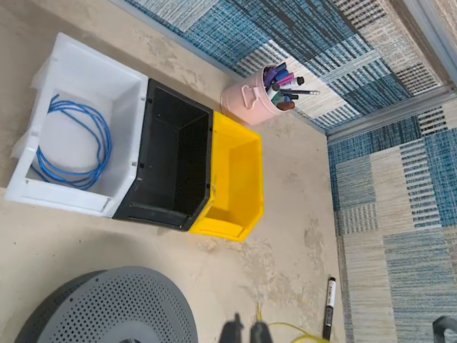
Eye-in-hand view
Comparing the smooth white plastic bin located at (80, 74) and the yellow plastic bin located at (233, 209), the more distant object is the yellow plastic bin.
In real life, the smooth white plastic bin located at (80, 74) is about 7.3 inches long.
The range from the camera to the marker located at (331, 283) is 32.2 inches.
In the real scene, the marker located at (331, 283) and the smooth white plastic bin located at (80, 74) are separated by 26.9 inches, point to point.
